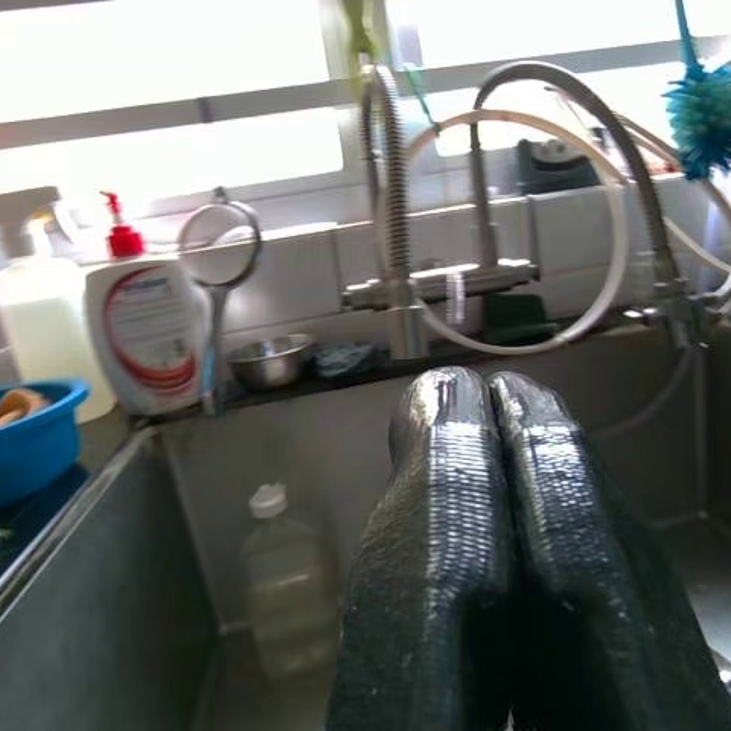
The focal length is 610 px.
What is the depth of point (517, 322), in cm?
60.0
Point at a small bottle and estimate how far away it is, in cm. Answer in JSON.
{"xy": [293, 597], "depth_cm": 51.8}
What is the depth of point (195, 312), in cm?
53.4
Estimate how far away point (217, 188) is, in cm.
55.8
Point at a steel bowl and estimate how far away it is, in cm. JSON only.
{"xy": [267, 364], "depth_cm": 54.0}
